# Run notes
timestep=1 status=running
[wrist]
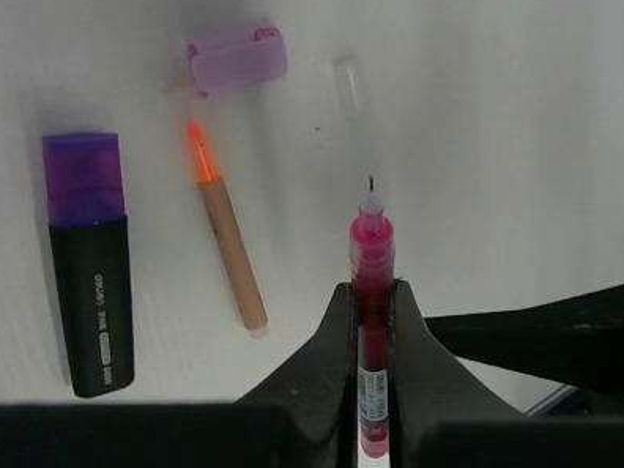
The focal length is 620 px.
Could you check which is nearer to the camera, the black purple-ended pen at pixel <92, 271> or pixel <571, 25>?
The black purple-ended pen at pixel <92, 271>

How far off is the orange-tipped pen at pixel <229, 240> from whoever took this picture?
Roughly 27.7 centimeters

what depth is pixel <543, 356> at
Roughly 19.0 centimeters

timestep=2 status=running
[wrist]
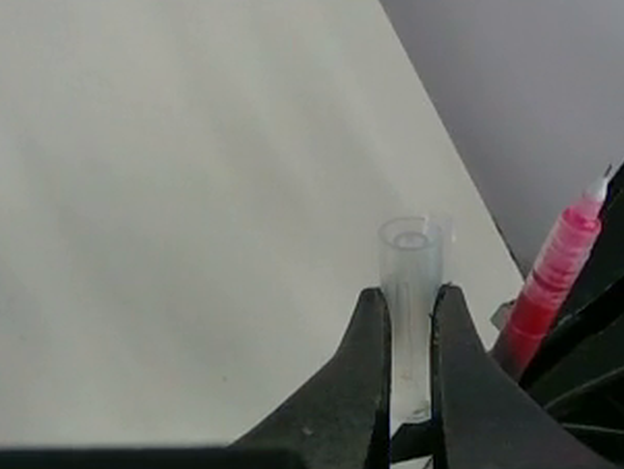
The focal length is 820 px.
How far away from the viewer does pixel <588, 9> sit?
Roughly 68.4 centimeters

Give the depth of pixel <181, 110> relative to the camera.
Roughly 50.5 centimeters

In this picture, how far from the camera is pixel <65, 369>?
Roughly 40.0 centimeters

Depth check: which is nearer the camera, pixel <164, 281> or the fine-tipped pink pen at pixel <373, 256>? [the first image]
The fine-tipped pink pen at pixel <373, 256>

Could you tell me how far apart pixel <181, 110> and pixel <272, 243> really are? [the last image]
Roughly 9.9 centimeters

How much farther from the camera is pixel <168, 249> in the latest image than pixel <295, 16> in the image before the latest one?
18.9 centimeters

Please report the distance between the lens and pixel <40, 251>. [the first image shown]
Roughly 24.4 centimeters

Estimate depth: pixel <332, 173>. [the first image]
Roughly 30.9 centimeters

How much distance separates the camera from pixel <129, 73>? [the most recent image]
Roughly 48.5 centimeters

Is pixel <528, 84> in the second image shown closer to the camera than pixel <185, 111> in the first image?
No

